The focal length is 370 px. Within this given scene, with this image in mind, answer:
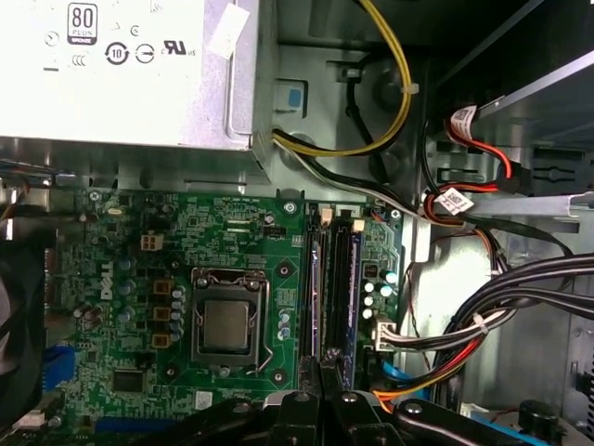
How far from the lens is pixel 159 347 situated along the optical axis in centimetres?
24.8

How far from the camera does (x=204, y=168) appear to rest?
0.572 feet

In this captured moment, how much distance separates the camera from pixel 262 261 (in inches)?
9.97

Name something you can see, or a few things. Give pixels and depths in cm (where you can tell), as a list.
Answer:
- yellow cable [406,78]
- small white tag [455,199]: 17.9 cm
- silver power supply box [112,93]: 10.8 cm

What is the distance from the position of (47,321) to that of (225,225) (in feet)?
0.43

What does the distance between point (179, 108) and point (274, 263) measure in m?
0.16

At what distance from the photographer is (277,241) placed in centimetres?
25.3

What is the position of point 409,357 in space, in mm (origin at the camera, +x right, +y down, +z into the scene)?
(83, 94, 265)

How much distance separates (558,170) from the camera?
260mm

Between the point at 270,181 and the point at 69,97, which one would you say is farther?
the point at 270,181

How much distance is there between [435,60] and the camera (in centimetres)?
25.4

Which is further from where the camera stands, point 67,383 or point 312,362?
point 67,383

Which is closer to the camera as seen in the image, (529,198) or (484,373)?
(529,198)

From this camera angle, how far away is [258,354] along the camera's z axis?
254 mm

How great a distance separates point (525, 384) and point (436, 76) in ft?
0.80

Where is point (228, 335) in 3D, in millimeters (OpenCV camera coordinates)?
(-45, 73, 248)

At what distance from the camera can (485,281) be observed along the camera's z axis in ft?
0.90

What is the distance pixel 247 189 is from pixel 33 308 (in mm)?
143
